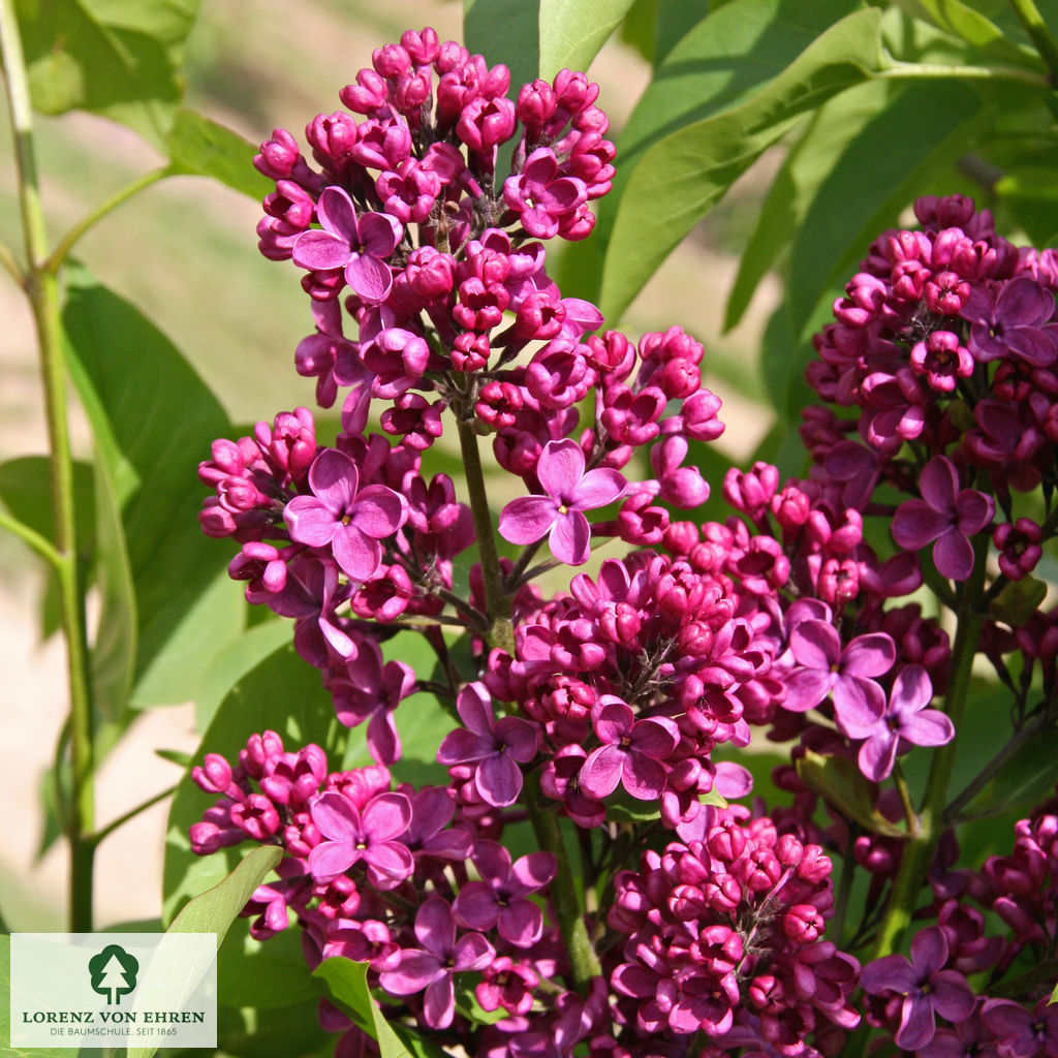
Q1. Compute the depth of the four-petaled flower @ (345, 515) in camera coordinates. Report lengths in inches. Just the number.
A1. 11.4

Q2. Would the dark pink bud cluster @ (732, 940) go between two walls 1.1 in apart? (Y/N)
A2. N.

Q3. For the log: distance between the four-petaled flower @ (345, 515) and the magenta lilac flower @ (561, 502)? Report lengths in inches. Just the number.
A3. 1.3

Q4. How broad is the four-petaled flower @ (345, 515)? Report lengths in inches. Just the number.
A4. 0.7

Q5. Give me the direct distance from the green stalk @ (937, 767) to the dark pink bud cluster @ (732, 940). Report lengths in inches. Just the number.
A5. 2.2

